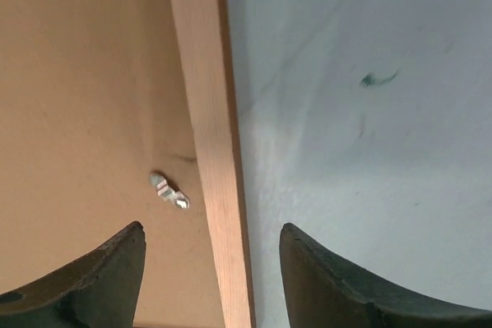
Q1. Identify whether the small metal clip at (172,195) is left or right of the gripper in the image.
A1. Left

